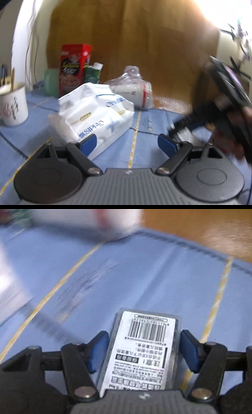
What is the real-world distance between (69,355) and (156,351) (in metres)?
0.069

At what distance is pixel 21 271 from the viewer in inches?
9.16

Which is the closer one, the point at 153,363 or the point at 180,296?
the point at 153,363

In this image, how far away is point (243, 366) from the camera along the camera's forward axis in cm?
8.0

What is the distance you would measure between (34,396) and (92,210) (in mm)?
232

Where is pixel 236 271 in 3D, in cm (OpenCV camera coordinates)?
(13.3, -4.6, 20.8)

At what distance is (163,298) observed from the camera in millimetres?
195

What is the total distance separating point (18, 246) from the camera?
264 mm

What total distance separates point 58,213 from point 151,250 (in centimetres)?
15.3

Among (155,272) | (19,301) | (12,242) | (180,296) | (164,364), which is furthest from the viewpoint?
(12,242)

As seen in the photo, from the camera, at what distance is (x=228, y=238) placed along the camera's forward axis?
0.779ft

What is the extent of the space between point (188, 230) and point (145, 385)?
226 mm

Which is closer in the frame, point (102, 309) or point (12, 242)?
point (102, 309)

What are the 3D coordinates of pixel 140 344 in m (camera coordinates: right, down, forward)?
(0.010, 0.024, 0.140)

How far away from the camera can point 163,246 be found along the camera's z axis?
0.240 m

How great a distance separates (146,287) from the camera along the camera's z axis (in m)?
0.205

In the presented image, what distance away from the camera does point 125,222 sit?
22.2 cm

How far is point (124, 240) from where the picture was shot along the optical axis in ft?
0.820

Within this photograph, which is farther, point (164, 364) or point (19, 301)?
point (19, 301)

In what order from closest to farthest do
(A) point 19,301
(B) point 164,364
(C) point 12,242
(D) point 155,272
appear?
(B) point 164,364 → (A) point 19,301 → (D) point 155,272 → (C) point 12,242

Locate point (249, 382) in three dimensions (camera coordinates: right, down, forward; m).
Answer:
(0.042, 0.026, 0.056)

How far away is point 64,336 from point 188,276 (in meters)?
0.144

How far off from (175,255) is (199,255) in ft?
0.099
